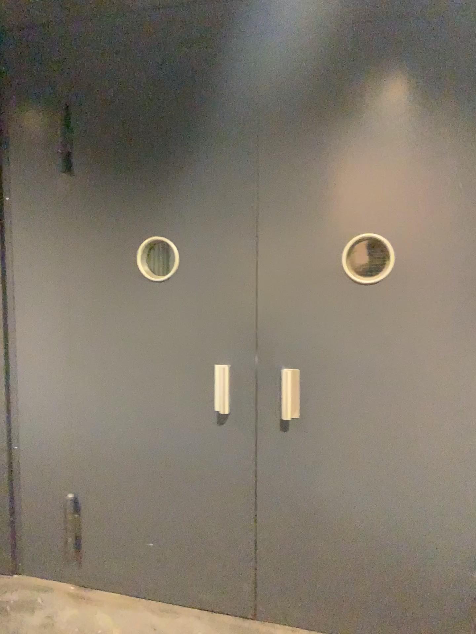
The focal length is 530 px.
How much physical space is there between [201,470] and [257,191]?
4.00 ft

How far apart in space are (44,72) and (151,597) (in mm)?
2427

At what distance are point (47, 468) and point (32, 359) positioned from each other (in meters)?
0.53

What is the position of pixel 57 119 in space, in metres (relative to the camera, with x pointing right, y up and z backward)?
(-0.82, 0.88, -2.37)

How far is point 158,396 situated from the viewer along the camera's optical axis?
2334 mm

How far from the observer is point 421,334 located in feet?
6.57

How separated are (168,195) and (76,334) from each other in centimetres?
77

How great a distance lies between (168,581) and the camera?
7.82 feet

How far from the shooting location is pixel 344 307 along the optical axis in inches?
81.8

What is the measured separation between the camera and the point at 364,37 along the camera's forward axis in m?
1.98

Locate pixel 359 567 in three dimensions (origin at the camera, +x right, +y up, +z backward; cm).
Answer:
(49, -102, -214)

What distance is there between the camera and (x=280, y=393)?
217 centimetres

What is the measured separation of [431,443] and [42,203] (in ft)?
6.45

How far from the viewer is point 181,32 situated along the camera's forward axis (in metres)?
2.18

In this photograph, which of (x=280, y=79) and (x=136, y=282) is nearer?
(x=280, y=79)

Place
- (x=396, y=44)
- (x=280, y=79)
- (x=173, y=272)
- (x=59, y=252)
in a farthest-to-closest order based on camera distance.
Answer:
1. (x=59, y=252)
2. (x=173, y=272)
3. (x=280, y=79)
4. (x=396, y=44)

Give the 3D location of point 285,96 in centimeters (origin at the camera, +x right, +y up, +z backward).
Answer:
(18, 86, -207)

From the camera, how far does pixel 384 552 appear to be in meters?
2.11

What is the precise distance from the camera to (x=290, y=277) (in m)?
2.13

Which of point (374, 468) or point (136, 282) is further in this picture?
point (136, 282)

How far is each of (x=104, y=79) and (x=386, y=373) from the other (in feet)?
5.65

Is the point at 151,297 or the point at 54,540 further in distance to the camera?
the point at 54,540

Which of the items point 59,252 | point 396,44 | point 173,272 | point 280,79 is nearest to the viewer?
point 396,44
